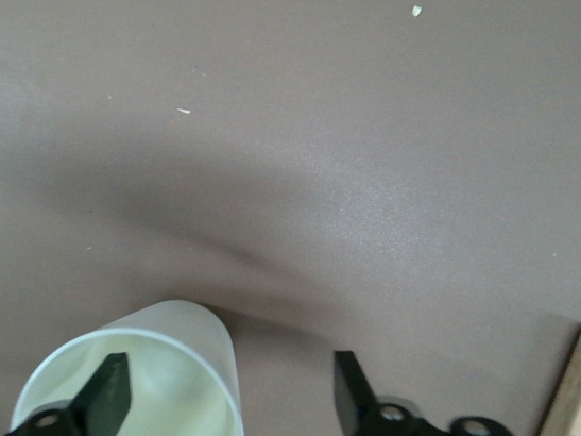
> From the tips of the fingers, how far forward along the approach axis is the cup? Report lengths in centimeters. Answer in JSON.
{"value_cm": 3.1}
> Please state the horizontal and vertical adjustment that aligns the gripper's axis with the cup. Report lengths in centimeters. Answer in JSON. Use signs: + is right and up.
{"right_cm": -2.5, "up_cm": -4.5}
